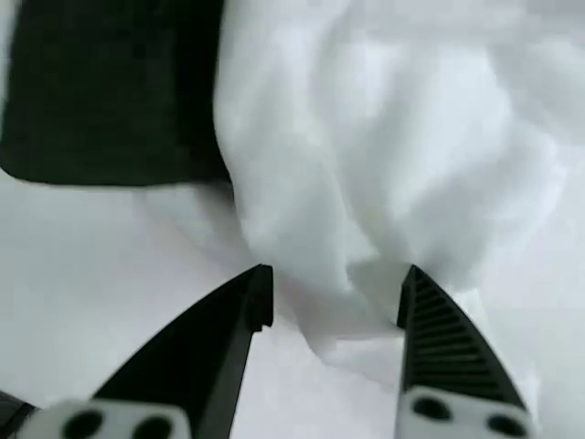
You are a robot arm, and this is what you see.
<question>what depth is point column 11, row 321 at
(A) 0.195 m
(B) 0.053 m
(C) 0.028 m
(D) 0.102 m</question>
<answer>A</answer>
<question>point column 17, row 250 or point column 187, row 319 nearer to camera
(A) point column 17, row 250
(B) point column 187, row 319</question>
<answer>B</answer>
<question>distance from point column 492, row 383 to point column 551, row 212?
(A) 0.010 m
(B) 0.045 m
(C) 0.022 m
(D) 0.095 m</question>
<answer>D</answer>
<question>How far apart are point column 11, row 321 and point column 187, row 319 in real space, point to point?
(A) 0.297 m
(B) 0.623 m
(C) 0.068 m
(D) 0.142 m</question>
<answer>D</answer>
